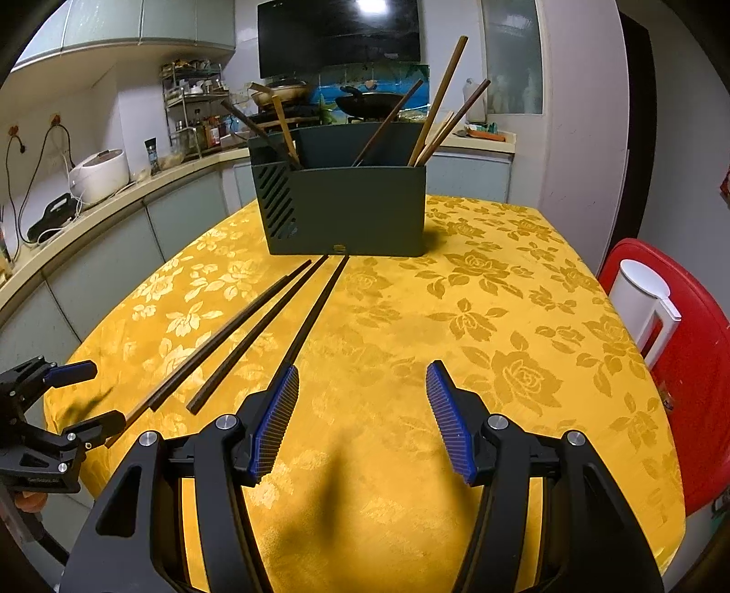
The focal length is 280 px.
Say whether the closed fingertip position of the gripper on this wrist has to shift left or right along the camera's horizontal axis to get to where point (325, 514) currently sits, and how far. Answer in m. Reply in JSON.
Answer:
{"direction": "left", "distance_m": 0.021}

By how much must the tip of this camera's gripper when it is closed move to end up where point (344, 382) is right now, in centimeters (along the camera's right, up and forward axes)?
(-1.4, -2.4, 6.9)

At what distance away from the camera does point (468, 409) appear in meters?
0.084

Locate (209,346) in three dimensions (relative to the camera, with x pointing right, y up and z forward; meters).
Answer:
(-0.138, -0.042, 0.226)

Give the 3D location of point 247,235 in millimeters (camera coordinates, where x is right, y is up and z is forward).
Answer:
(-193, 108, 437)

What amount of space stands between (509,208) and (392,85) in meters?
1.143

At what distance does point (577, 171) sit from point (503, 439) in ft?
2.817

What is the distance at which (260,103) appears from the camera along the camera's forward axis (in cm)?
100.2

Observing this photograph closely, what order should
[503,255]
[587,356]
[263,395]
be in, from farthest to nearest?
[503,255] → [587,356] → [263,395]

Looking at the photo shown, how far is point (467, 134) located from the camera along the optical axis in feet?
2.997

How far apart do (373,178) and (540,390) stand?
262 mm

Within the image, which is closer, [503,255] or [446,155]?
[503,255]

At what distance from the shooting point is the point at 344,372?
206mm

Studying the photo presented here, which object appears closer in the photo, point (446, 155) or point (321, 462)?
point (321, 462)

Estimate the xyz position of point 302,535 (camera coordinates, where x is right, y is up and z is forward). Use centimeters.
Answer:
(-3.2, -12.8, 11.0)

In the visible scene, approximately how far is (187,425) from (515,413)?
0.778ft

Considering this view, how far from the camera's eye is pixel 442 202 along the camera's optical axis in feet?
1.715

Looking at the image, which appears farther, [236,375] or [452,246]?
[452,246]

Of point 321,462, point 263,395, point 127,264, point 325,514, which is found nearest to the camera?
point 263,395

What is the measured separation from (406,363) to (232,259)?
11.56 inches

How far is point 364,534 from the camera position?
0.111 meters

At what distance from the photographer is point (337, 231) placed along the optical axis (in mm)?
337

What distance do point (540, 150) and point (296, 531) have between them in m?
0.907

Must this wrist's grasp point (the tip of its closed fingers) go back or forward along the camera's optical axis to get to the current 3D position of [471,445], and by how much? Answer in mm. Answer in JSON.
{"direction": "back", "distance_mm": 61}

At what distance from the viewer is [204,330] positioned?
0.823ft

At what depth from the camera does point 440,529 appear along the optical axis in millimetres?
109

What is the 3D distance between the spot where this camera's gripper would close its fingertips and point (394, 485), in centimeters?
7.2
